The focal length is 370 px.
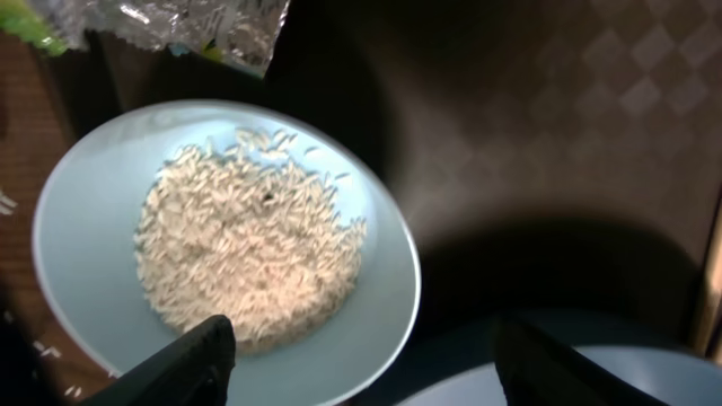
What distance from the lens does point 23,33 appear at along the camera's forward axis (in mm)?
85

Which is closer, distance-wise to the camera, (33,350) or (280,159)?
(280,159)

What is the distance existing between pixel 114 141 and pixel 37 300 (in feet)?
0.457

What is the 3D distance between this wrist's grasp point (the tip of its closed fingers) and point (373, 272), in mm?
56

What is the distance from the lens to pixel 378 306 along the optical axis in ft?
0.463

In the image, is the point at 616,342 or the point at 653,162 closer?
the point at 616,342

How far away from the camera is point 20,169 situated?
0.493 ft

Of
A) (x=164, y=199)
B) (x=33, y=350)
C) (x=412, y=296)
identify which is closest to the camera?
(x=412, y=296)

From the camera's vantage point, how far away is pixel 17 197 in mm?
155

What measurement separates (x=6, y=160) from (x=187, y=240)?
8.5cm

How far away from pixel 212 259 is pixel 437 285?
9.9 centimetres

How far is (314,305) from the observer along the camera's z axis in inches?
6.25

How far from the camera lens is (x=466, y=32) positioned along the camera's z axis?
128 millimetres

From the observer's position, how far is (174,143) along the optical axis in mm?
137

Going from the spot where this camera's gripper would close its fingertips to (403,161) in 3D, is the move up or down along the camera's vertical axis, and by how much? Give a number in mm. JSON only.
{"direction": "up", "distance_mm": 50}

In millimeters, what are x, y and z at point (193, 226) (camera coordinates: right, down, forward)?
(-66, 9, 141)

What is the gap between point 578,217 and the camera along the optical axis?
0.513 ft

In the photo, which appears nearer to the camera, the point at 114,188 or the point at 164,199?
the point at 114,188

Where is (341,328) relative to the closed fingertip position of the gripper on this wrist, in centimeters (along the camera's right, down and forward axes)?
(-0.9, 1.9, 5.9)

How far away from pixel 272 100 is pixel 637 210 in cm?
15.8

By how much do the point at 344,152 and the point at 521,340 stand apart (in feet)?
0.203

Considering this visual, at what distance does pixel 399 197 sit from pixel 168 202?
91 millimetres

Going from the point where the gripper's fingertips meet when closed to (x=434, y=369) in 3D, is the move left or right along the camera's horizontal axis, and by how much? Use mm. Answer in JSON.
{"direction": "right", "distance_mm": 28}

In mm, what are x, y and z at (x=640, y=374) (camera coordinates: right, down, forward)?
(98, 61, 128)

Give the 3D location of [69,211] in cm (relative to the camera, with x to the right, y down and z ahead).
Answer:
(-8.8, 0.3, 10.9)

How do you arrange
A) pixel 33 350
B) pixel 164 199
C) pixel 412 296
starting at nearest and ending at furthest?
1. pixel 412 296
2. pixel 164 199
3. pixel 33 350

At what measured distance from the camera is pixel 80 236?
0.117 m
